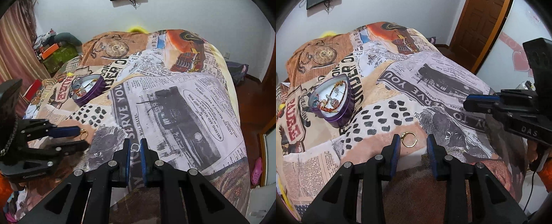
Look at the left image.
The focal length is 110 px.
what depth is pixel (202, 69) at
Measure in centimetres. approximately 33 centimetres
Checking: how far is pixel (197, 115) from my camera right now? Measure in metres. approximately 0.18 metres
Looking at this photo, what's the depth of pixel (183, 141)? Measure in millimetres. approximately 151 millimetres
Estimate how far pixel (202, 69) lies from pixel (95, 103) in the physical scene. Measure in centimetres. approximately 37 centimetres
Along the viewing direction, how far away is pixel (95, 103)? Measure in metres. approximately 0.21 metres
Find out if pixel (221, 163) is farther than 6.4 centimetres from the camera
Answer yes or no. yes
